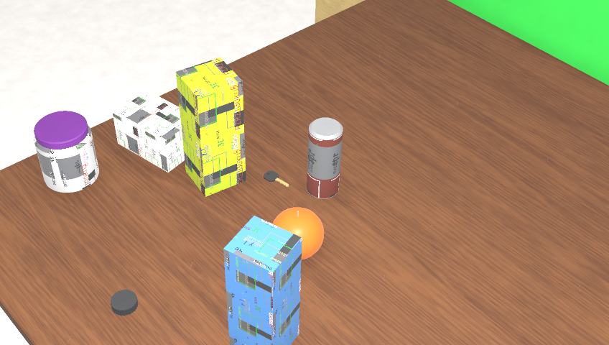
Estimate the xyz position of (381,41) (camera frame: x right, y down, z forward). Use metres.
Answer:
(0.159, -0.270, 1.658)

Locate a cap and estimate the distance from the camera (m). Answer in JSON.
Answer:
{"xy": [123, 302], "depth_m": 1.132}

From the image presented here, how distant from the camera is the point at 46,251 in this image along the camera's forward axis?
1.215m

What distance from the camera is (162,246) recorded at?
4.029 ft

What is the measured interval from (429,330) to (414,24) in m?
0.796

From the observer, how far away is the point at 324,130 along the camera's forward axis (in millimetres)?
1231

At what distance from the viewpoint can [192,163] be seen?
1.302 m

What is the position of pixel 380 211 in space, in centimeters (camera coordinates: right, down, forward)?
(12.2, 6.3, 129.4)

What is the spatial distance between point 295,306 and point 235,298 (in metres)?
0.086

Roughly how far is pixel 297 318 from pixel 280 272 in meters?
0.146

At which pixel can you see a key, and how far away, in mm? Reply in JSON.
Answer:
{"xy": [273, 177], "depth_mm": 1342}

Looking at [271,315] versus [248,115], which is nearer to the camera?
[271,315]

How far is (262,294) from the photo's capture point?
3.209 ft

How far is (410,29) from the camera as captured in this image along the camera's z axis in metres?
1.695

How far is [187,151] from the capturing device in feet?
4.283

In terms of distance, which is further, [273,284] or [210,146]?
[210,146]

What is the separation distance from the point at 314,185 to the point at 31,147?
5.769 ft

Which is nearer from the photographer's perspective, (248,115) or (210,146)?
(210,146)

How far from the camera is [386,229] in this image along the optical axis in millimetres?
1265
